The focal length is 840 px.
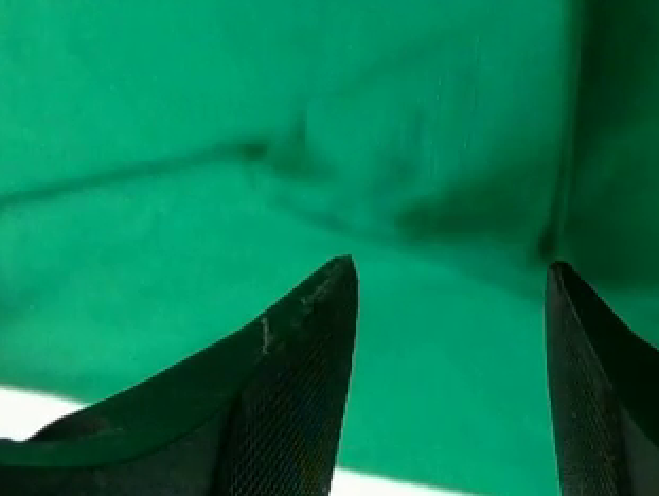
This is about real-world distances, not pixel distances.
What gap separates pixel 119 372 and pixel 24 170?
96 millimetres

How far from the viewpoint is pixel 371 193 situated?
0.18 m

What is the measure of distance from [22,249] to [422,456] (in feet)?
0.56

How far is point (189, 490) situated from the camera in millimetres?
72

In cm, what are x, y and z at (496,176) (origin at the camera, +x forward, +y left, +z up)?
(15.1, -3.1, 1.3)

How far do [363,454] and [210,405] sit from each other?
17.8 centimetres

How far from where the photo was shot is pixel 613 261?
15.1cm

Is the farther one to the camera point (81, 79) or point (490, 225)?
point (81, 79)

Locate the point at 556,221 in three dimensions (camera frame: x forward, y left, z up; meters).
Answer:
(0.152, -0.042, 0.005)

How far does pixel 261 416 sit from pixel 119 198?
0.576 ft

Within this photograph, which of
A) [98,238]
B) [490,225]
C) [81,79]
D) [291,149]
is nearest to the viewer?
[490,225]

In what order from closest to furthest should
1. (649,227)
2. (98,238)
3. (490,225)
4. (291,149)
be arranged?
(649,227) → (490,225) → (291,149) → (98,238)

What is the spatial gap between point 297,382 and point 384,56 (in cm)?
7.3

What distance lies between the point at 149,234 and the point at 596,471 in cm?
19.8

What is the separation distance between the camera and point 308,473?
11.5 cm

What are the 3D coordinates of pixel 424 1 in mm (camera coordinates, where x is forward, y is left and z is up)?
(142, -16, 43)

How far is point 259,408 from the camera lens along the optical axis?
91 mm

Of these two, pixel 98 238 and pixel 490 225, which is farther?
pixel 98 238

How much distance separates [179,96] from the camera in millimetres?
206

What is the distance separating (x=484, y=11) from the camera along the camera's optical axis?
13.5cm

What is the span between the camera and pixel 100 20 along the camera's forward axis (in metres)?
0.21

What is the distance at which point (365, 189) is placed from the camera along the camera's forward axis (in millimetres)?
178

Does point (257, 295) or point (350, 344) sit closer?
point (350, 344)
